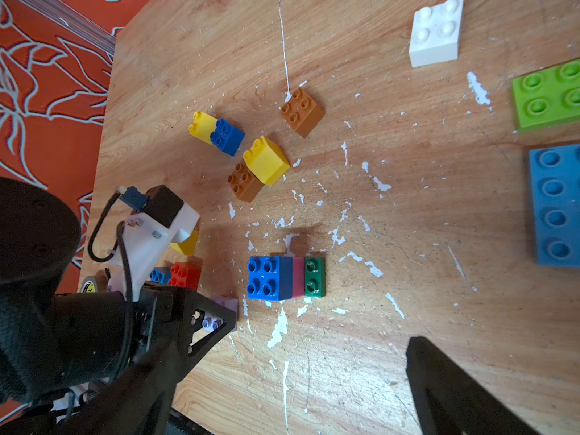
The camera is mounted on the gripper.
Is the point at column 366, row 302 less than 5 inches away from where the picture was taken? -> no
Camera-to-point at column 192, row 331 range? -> The z-distance from the camera to the point at column 192, row 331 is 8.3 inches.
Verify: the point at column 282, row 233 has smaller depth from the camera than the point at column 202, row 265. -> yes
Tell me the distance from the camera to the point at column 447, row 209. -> The distance between the camera and the point at column 447, row 209 comes out to 6.9 inches.
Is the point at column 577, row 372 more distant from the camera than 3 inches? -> yes
